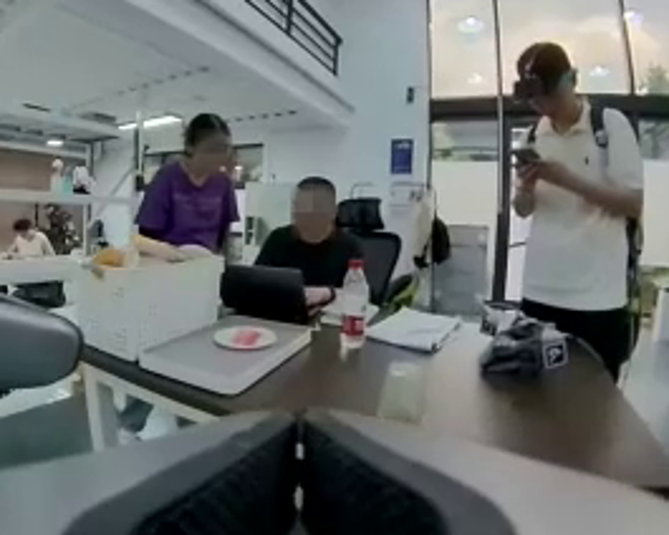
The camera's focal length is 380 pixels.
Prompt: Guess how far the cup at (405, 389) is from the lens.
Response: 60.1 cm

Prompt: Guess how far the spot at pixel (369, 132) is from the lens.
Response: 459.9 cm

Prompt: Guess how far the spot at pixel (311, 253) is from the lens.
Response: 156.2 cm

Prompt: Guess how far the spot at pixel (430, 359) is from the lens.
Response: 91.3 cm

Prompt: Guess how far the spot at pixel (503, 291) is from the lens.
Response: 450.0 cm

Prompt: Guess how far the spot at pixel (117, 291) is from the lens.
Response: 75.5 cm

